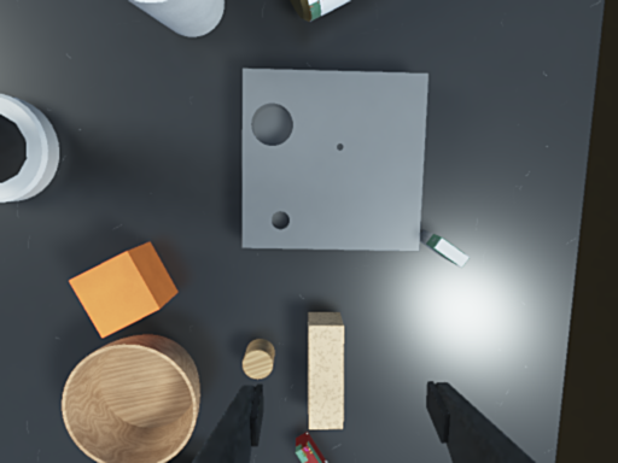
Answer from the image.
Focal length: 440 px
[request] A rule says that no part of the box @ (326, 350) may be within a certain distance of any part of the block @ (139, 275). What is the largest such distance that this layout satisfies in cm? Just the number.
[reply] 12
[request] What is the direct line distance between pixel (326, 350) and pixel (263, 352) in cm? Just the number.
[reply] 5
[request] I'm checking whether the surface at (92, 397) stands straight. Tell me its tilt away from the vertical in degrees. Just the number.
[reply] 15
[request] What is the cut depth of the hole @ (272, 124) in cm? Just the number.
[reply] 2
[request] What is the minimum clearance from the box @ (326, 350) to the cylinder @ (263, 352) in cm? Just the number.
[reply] 3
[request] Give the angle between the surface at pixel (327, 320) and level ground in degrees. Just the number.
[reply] 89
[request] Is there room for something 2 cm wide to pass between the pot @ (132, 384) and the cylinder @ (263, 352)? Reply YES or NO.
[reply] YES
